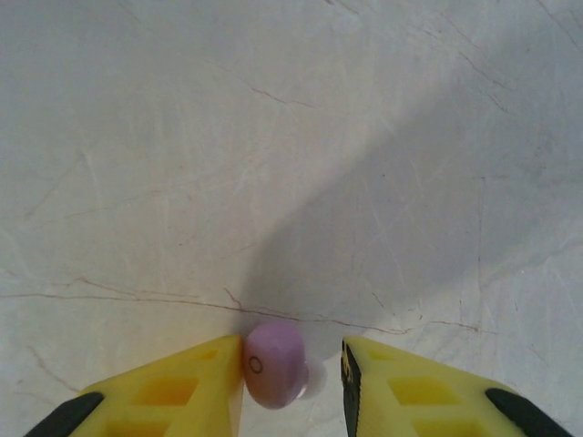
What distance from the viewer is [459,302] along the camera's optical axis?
12.8cm

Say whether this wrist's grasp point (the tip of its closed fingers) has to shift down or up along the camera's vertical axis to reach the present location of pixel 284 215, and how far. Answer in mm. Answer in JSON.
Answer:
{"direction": "up", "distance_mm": 36}

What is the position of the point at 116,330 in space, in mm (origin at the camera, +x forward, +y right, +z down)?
(80, -39, 25)

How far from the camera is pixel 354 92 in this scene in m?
0.094

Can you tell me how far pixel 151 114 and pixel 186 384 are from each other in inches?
2.19

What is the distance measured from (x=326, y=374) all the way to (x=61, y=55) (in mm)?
104

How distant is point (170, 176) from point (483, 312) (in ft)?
0.405

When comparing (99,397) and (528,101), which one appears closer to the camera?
(99,397)

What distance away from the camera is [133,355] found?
83mm

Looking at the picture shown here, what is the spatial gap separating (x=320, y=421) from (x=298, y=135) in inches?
3.44

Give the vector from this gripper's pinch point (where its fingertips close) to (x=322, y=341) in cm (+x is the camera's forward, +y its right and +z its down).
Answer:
(1.2, 0.9, 0.1)

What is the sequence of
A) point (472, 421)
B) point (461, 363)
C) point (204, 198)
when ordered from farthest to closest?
point (461, 363) → point (204, 198) → point (472, 421)

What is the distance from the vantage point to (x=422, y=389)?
7.1cm

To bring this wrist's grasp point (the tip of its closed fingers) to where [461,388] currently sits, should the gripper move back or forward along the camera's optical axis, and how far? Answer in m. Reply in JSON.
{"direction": "back", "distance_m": 0.029}

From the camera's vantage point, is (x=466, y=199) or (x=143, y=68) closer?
(x=143, y=68)

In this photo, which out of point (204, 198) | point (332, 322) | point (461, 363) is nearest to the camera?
point (204, 198)

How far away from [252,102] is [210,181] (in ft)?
0.069

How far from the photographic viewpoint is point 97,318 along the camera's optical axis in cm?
7.8

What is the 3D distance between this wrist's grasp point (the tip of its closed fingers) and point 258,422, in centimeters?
2.6

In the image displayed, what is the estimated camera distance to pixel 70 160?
0.071m

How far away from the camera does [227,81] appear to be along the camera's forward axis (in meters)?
0.080

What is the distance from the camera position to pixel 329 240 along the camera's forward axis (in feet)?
0.327

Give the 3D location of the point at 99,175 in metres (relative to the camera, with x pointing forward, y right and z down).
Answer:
(0.073, -0.039, -0.009)

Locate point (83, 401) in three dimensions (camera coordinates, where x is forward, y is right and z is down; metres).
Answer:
(0.061, -0.035, 0.031)

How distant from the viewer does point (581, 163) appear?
0.473 feet

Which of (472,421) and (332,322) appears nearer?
(472,421)

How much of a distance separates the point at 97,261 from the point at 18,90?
0.117 ft
